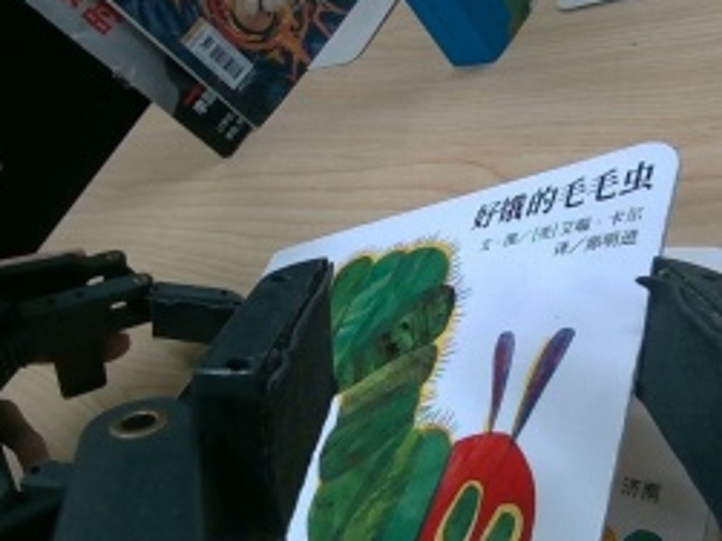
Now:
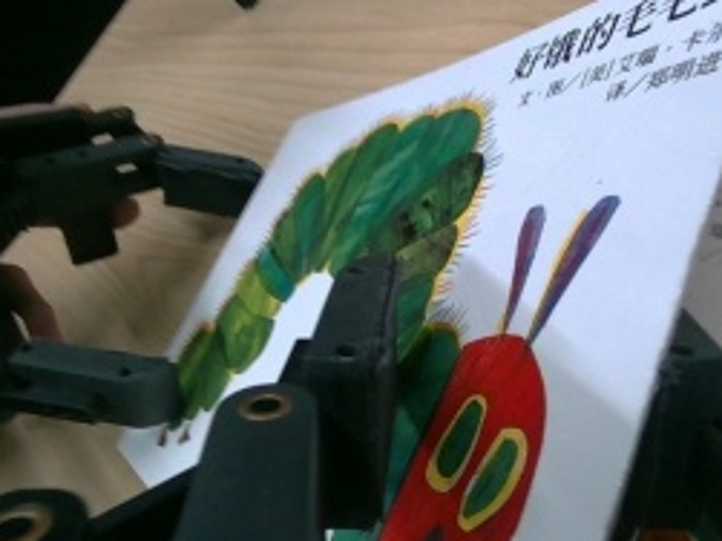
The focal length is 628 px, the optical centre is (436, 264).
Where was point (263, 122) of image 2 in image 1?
[242, 256]
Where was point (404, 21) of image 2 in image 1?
[366, 163]
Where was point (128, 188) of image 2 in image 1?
[119, 323]
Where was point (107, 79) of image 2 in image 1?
[94, 223]
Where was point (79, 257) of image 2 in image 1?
[69, 390]
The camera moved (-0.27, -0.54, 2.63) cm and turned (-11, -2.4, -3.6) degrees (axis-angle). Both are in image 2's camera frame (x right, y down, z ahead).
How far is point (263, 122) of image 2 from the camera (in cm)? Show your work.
In image 1: (242, 256)
Lens distortion: small
Without the rotation = (242, 256) rotated by (11, 2.4, 3.6) degrees = (271, 123)
Parallax in x = 271 - 263 = 8 px, too small to triangulate
Depth ≈ 28.0 cm
